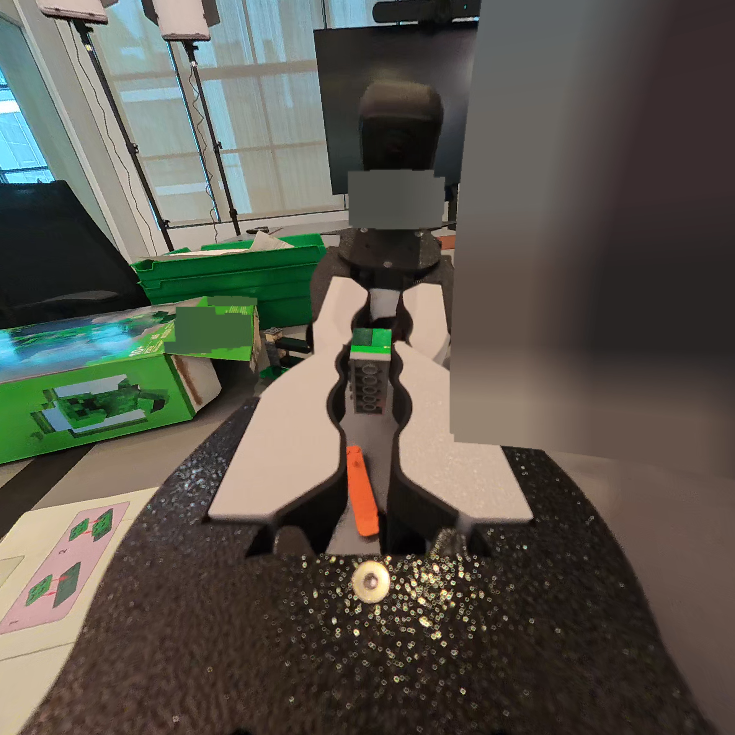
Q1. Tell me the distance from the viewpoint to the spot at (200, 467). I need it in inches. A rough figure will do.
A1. That's 3 inches.

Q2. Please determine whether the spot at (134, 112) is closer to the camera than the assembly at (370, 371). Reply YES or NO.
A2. NO

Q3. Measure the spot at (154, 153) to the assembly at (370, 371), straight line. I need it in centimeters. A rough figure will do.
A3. About 462 centimeters, straight-line.

